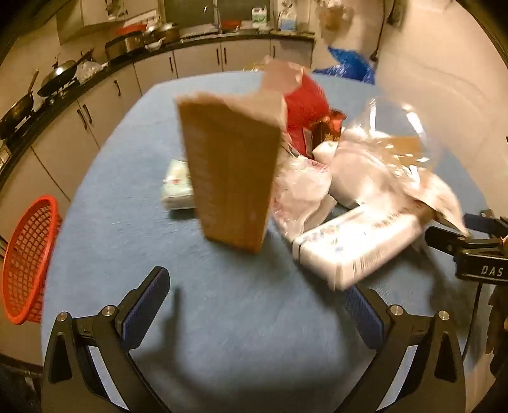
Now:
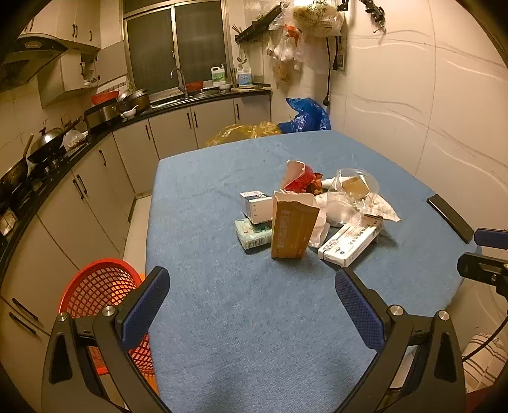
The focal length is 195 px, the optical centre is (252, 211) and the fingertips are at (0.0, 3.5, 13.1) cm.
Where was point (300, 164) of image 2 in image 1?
[293, 68]
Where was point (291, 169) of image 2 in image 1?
[273, 74]
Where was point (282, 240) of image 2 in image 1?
[209, 205]
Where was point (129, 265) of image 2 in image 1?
[57, 205]
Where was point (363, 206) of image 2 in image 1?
[411, 180]
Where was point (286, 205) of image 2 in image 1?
[196, 113]
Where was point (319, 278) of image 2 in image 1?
[275, 306]
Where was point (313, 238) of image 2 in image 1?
[290, 221]
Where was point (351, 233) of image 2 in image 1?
[370, 219]
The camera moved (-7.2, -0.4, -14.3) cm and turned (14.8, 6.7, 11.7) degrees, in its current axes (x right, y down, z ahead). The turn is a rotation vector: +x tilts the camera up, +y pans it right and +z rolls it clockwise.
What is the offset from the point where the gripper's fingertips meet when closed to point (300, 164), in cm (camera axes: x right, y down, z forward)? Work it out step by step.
In image 1: (293, 68)
Lens distortion: large, but it has little effect on this depth
With the camera's turn undone = (293, 68) rotated by (-14.8, -6.7, -11.7) degrees = (245, 133)
Shift in x = 245 - 300 = -55 px
Pixels from centre = 245 - 252 = -7 px
Depth = (focal length * move right - pixels from centre * move ahead) / shift = (195 * (-7.2) - (-7) * (-14.3)) / (-55) = (-1404 - 100.1) / (-55) = -1504.1 / (-55) = 27.3 cm
Right of the camera ~ 6.9 cm
Down from the camera ~ -6.8 cm
From the fingertips = (right, down, depth) - fingertips = (6.9, -6.8, 27.3) - (0.0, 3.5, 13.1) = (6.9, -10.3, 14.2) cm
If I closed now, would that point be between the fingertips? no
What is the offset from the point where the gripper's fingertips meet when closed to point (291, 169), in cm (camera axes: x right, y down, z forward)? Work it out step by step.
In image 1: (273, 74)
Lens distortion: large, but it has little effect on this depth
With the camera's turn undone = (273, 74) rotated by (-14.8, -6.7, -11.7) degrees = (229, 139)
Shift in x = 229 - 291 = -62 px
Pixels from centre = 229 - 252 = -23 px
Depth = (focal length * move right - pixels from centre * move ahead) / shift = (195 * (-7.2) - (-23) * (-14.3)) / (-62) = (-1404 - 328.9) / (-62) = -1732.9 / (-62) = 28.0 cm
Right of the camera ~ 5.7 cm
Down from the camera ~ -6.2 cm
From the fingertips = (right, down, depth) - fingertips = (5.7, -6.2, 28.0) - (0.0, 3.5, 13.1) = (5.7, -9.7, 14.9) cm
If I closed now, would that point be between the fingertips? no
